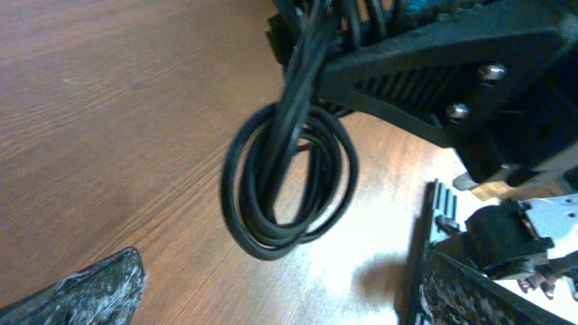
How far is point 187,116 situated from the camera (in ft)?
1.395

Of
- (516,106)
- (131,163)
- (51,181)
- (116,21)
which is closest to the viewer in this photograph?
(516,106)

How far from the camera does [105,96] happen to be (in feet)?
1.249

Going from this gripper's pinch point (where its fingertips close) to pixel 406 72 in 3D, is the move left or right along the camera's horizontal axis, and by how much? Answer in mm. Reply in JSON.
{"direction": "right", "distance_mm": 48}

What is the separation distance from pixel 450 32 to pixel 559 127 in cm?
6.1

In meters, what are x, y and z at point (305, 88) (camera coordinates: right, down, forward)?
(0.006, -0.027, 0.105)

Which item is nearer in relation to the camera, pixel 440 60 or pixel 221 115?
pixel 440 60

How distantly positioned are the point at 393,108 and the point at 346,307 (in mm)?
326

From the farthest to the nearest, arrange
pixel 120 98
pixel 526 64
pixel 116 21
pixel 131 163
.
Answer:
pixel 116 21 → pixel 120 98 → pixel 131 163 → pixel 526 64

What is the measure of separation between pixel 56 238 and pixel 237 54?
0.414 meters

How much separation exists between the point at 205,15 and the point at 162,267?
1.597ft

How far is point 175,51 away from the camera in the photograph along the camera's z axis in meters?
0.484

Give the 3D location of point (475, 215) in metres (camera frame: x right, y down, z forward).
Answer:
(0.251, 0.071, 0.393)

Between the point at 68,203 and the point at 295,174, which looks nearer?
the point at 68,203

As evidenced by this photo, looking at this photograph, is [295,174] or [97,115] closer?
[97,115]

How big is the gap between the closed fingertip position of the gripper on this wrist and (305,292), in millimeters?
295

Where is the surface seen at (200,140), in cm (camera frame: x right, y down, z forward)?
(-12.6, -3.2, 41.1)

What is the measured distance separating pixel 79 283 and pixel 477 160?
0.507 feet

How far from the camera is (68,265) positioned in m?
0.268

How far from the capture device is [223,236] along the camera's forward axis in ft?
1.154

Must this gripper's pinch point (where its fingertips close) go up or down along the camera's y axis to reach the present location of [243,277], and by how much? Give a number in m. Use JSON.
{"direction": "down", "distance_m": 0.098}

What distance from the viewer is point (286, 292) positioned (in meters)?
0.351

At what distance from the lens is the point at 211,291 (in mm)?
314

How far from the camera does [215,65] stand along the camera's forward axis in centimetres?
51.1

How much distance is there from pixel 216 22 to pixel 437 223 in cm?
56.7

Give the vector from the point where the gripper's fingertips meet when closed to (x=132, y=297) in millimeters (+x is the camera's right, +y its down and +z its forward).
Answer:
(-46, 7, -8)

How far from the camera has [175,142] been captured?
1.287 ft
